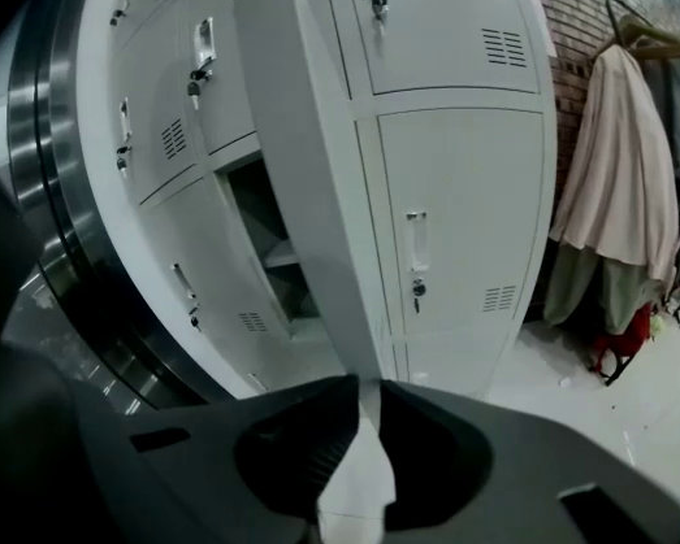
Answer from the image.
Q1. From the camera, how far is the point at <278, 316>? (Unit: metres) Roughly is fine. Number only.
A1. 0.46

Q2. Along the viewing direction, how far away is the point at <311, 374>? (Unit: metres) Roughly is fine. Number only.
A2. 0.56

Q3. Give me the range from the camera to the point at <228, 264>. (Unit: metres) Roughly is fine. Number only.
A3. 0.40

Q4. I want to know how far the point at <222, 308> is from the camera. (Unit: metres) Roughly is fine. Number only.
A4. 0.48

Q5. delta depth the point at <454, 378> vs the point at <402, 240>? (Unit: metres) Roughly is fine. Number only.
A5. 0.17

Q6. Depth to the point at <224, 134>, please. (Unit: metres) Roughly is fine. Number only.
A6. 0.27

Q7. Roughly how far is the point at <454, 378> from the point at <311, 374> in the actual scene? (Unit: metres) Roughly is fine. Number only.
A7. 0.43

